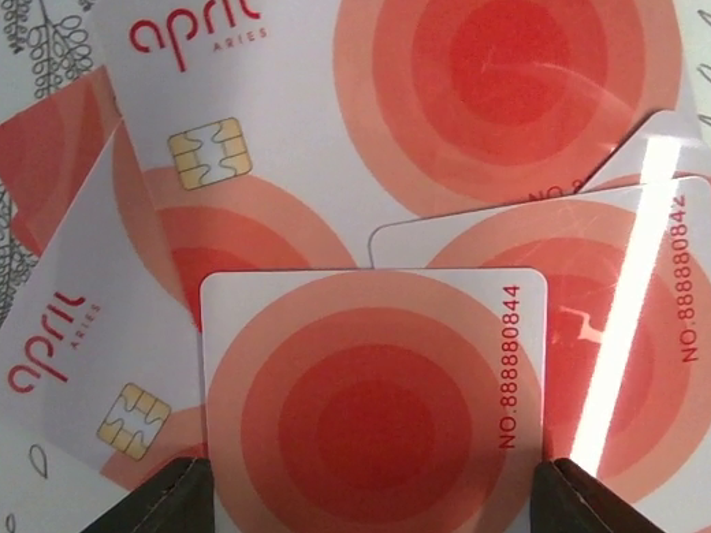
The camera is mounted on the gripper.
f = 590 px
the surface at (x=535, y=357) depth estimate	4in
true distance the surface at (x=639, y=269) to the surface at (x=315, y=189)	2in
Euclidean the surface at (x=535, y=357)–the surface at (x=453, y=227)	1in
